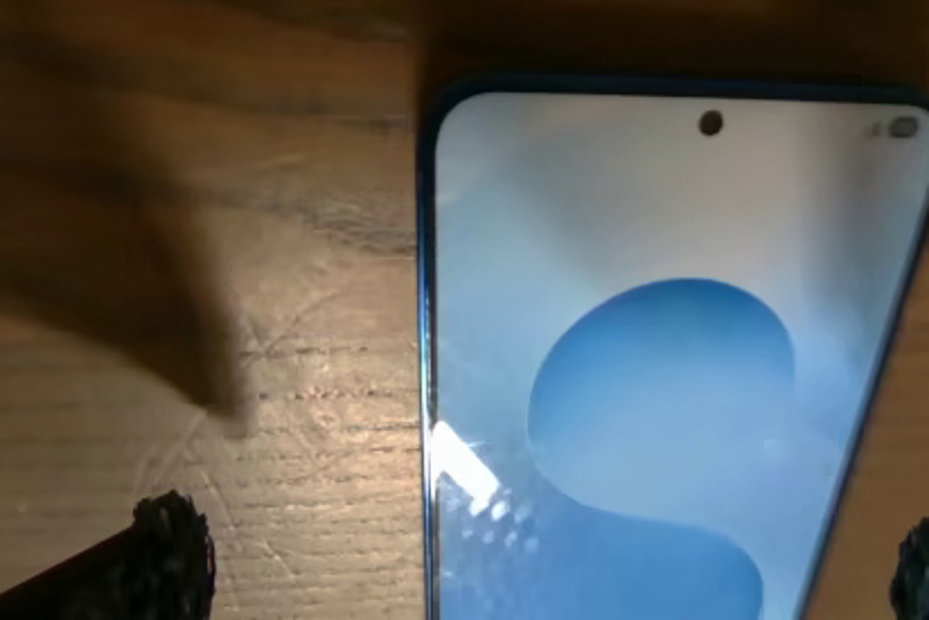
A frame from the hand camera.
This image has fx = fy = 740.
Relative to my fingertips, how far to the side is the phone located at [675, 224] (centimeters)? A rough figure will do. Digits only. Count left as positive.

-2

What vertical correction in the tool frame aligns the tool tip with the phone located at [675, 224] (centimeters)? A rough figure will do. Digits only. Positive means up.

4

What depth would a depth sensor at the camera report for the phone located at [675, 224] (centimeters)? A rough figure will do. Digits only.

10

